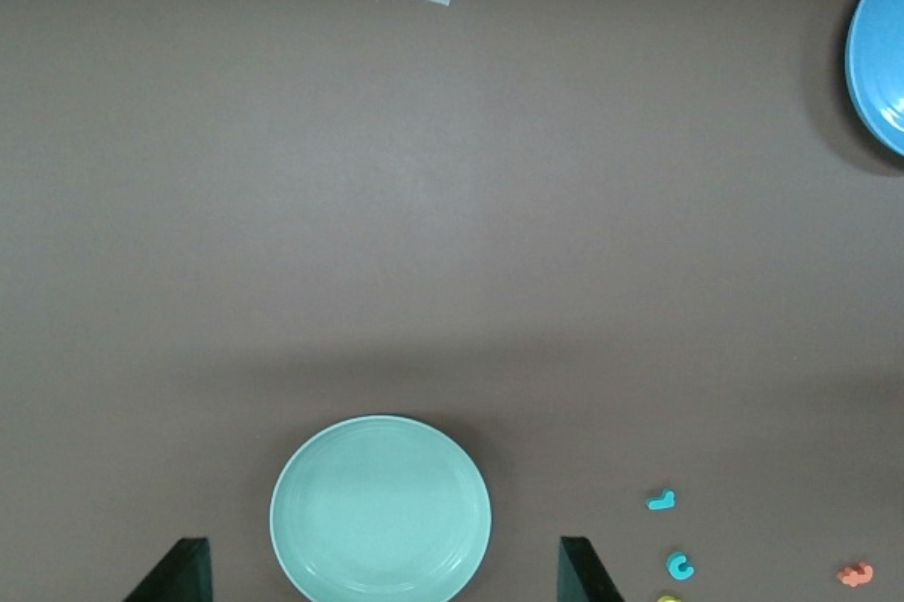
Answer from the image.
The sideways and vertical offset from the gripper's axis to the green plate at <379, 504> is 3.1 cm left and 13.5 cm down.
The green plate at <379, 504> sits 39.7 cm from the gripper's fingertips.
